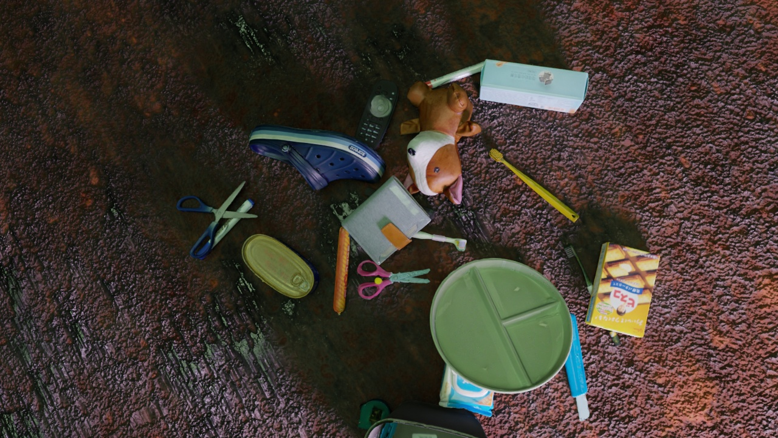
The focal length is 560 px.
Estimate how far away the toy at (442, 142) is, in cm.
94.6
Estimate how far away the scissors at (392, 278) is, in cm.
99.1
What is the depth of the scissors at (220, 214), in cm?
103.2
